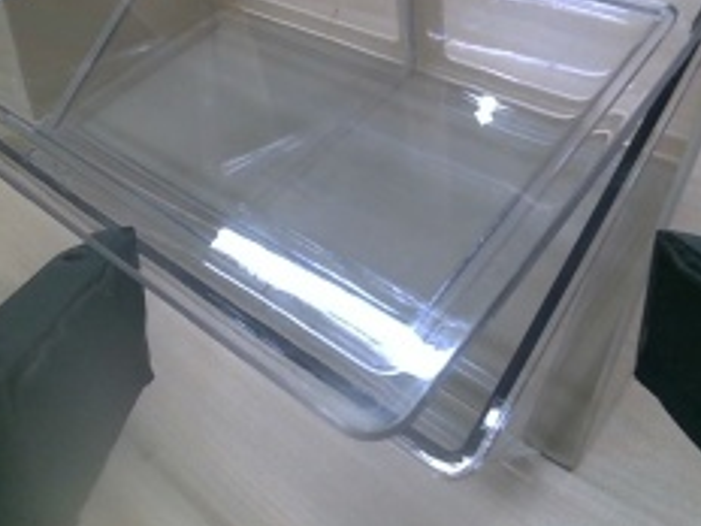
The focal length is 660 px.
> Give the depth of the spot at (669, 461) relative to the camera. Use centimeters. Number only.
17.4
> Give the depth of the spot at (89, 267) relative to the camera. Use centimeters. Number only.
8.3
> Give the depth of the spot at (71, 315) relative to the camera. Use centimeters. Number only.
7.5
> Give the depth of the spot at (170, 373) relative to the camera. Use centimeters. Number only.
21.0
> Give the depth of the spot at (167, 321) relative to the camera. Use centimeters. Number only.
22.4
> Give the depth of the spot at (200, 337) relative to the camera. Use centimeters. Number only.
21.7
